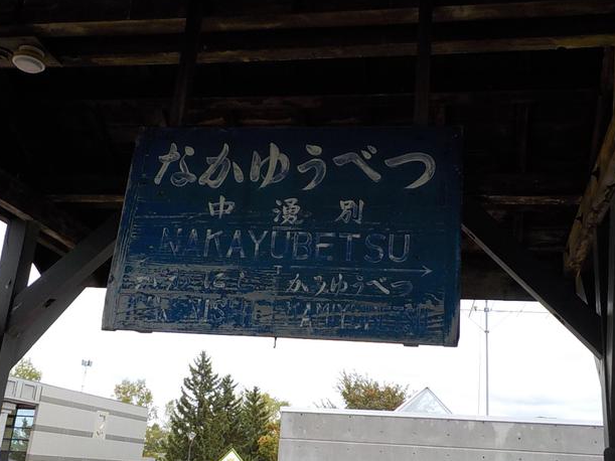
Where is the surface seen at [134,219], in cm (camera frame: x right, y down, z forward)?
(-73, -5, 281)

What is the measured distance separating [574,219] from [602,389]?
75.0 inches

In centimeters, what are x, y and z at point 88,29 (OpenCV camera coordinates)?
(-99, -91, 300)

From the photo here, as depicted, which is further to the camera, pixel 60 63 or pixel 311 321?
pixel 60 63

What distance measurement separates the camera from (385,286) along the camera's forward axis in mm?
2454

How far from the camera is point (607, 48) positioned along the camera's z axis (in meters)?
3.46

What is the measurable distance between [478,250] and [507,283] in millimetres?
384

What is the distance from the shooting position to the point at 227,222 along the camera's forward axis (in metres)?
2.73

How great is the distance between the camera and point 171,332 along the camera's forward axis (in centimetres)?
259

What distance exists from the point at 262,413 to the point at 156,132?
1722 inches

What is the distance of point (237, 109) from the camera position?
14.4 feet

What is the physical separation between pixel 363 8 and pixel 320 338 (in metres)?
1.39

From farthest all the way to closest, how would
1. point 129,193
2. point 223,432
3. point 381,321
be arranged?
point 223,432 → point 129,193 → point 381,321

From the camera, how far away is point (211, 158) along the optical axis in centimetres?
289

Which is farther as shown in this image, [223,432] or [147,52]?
[223,432]

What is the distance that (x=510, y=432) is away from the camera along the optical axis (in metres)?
12.9

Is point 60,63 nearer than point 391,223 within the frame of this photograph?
No

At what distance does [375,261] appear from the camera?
2.51m

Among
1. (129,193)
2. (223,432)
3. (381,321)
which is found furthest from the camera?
(223,432)

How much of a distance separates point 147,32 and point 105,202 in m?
2.40

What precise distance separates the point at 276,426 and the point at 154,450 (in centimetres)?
2781

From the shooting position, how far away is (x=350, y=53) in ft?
9.81

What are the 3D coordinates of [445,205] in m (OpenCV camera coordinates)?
(0.54, -0.10, 2.56)
